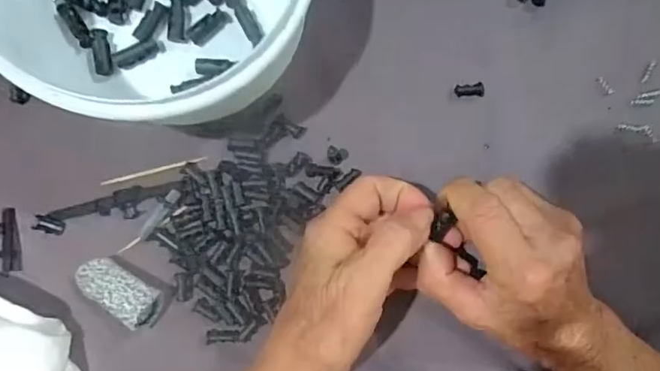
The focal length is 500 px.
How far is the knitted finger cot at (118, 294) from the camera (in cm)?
28.0
